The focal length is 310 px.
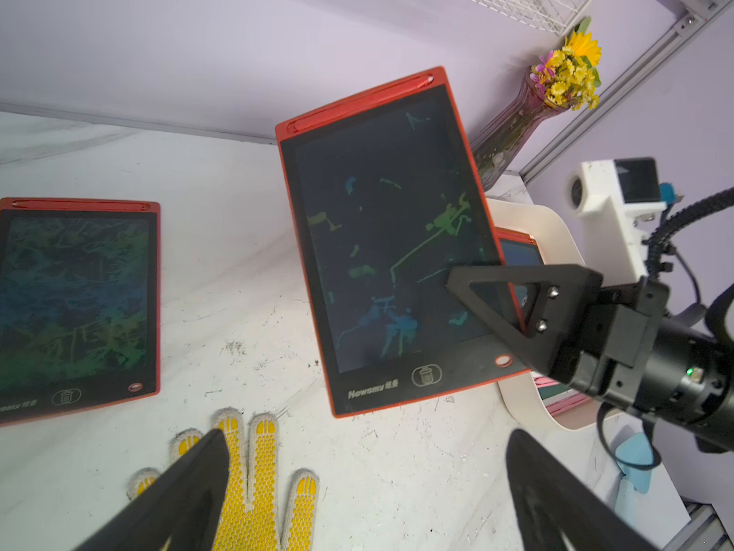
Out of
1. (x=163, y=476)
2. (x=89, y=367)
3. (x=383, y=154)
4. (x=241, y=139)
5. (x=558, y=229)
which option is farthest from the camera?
(x=558, y=229)

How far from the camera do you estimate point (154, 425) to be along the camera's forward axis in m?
0.312

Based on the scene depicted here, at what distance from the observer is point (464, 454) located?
16.55 inches

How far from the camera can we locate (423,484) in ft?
1.262

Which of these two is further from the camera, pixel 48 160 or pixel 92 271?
pixel 48 160

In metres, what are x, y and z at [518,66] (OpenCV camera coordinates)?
(0.265, -0.342, 0.529)

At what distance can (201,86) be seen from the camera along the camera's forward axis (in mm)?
435

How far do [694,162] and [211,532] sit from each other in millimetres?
821

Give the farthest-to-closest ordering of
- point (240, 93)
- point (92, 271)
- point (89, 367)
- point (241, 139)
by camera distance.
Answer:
point (241, 139)
point (240, 93)
point (92, 271)
point (89, 367)

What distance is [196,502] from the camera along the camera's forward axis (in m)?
0.080

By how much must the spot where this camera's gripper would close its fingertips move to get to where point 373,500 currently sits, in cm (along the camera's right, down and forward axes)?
(0.6, 19.2, 26.1)

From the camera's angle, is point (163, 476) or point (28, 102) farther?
point (28, 102)

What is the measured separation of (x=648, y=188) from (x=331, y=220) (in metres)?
0.211

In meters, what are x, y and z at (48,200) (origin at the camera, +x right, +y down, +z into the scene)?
(-0.358, -0.079, 0.355)

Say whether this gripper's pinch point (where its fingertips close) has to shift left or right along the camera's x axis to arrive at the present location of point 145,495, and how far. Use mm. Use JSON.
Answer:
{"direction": "left", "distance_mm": 52}

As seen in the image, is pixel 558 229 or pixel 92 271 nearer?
pixel 92 271

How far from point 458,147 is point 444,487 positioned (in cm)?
38.0

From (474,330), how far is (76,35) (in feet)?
1.705

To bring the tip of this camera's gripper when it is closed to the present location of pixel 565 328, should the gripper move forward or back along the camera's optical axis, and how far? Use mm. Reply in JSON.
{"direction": "forward", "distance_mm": 87}

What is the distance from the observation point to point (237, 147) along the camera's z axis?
48.7 centimetres

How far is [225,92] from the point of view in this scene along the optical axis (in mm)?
451

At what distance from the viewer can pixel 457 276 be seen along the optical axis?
8.14 inches

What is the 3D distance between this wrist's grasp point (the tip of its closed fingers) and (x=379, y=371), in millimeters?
121

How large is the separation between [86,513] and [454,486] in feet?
1.247

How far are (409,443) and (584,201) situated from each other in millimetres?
330

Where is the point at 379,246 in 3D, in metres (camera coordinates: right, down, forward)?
(0.010, -0.020, 0.228)

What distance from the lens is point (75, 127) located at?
15.94 inches
